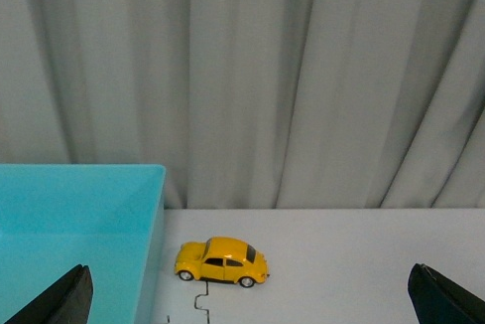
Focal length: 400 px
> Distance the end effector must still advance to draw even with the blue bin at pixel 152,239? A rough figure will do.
8 in
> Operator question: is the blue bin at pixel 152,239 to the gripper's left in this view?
yes
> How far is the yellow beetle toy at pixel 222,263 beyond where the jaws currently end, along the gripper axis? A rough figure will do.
10 in
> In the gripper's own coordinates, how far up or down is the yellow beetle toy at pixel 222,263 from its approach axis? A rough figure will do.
down: 9 in
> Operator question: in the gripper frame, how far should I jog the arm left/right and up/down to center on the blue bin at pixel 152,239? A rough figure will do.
left: 2 in, then down: 6 in
